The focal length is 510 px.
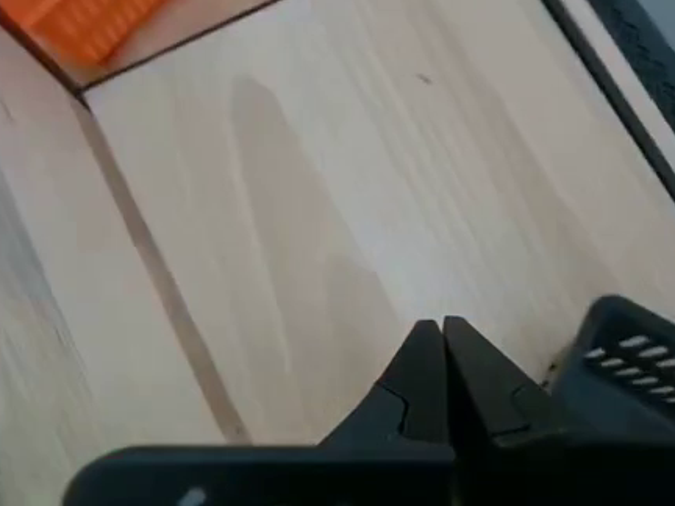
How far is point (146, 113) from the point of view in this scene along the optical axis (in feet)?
0.71

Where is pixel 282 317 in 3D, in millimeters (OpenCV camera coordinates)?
(-21, 25, 198)

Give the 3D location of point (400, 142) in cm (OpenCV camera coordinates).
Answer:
(2.7, -4.5, 20.6)

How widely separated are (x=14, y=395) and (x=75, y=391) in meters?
0.03

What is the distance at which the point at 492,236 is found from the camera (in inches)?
7.76

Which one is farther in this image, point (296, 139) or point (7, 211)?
point (7, 211)

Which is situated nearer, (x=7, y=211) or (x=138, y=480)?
(x=138, y=480)

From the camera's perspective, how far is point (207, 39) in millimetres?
220

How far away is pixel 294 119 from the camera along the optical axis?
21.1 cm

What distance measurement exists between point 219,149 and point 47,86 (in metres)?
0.12

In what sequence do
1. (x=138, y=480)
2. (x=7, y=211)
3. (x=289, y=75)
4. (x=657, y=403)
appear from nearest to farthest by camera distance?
(x=138, y=480)
(x=657, y=403)
(x=289, y=75)
(x=7, y=211)

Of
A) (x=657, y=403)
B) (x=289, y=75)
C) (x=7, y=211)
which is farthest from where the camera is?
(x=7, y=211)

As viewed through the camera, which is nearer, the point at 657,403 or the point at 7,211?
the point at 657,403

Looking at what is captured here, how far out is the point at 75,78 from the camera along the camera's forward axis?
263mm

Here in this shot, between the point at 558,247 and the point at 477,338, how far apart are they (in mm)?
123

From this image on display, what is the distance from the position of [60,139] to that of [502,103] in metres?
0.22

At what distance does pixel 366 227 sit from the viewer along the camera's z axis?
7.92 inches

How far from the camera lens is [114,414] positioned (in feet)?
0.78

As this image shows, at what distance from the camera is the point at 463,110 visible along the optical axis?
0.676 ft

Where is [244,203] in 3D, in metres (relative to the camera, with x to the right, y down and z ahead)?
(-0.037, -0.020, 0.206)

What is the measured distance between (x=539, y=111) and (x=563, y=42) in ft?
0.11

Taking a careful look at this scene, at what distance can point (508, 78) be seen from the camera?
0.21 metres
